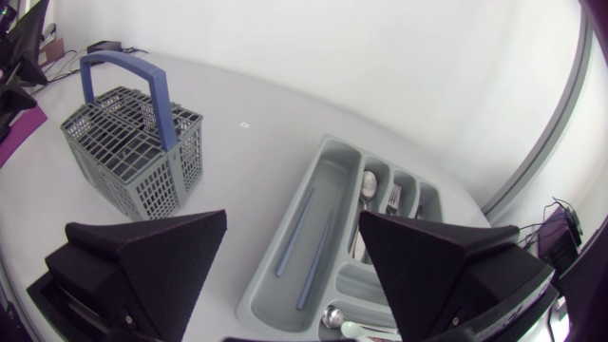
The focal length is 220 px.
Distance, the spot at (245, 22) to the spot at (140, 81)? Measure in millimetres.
395 millimetres

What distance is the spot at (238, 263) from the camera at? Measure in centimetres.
25.7 centimetres

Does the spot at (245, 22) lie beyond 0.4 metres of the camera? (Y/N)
Y

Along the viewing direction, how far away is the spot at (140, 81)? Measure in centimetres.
53.3 centimetres

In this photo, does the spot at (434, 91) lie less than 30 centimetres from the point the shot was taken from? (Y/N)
N

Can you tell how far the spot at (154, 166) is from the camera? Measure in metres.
0.195 metres

